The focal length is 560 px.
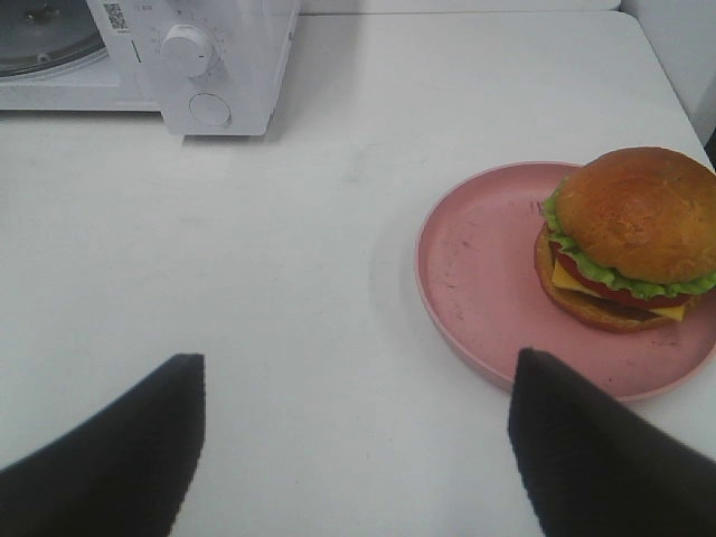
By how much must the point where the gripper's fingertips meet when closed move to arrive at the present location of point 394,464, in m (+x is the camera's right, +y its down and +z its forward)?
(0.021, 0.099, 0.216)

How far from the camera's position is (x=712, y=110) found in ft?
1.767

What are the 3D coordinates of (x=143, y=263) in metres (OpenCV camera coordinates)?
(-0.171, 0.013, 0.447)

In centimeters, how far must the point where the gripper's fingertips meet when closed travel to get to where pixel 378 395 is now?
25.4

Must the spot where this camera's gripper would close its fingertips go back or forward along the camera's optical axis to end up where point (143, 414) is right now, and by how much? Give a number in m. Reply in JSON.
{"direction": "back", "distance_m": 0.031}

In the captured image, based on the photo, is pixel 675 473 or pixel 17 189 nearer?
pixel 675 473

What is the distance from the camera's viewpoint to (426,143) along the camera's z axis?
529mm

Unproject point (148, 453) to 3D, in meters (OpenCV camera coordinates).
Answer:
(-0.033, 0.033, 0.090)

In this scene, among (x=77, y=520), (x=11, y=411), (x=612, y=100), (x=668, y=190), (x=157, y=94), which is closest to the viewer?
(x=77, y=520)

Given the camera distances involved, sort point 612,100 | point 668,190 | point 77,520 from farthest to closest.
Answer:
point 612,100 > point 668,190 > point 77,520

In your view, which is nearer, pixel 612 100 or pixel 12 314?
pixel 12 314

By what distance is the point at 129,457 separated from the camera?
0.083 metres

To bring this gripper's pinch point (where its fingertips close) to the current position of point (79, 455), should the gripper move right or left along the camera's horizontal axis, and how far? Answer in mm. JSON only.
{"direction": "left", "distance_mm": 38}

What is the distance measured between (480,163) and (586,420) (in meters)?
0.440

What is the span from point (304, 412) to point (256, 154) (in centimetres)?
26.2

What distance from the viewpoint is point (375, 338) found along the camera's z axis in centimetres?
39.4

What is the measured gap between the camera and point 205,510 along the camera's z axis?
1.065 ft

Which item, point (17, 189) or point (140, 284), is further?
point (17, 189)

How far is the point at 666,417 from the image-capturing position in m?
0.350

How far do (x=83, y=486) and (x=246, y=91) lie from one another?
0.444 meters

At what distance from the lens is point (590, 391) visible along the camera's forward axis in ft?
0.325

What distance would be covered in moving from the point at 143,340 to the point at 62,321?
0.218 feet

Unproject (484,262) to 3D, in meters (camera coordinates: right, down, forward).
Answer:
(0.097, 0.011, 0.428)

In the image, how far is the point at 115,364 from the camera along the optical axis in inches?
15.32

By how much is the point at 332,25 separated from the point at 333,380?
1.524 ft

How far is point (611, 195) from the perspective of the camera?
33.7 centimetres

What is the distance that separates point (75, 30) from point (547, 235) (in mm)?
499
